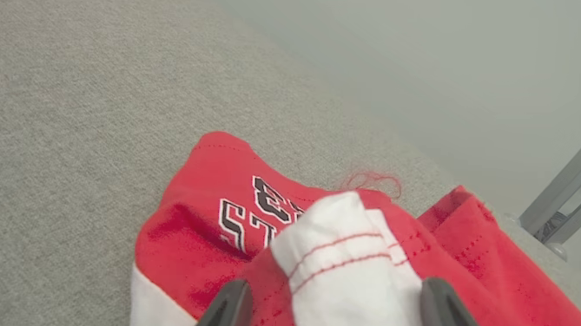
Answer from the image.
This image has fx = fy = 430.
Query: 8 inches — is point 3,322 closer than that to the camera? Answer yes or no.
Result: Yes
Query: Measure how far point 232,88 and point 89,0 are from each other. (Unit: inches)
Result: The segment joining point 232,88 and point 89,0 has a length of 5 inches.
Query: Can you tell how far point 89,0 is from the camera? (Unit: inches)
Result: Point 89,0 lies at roughly 12 inches from the camera.
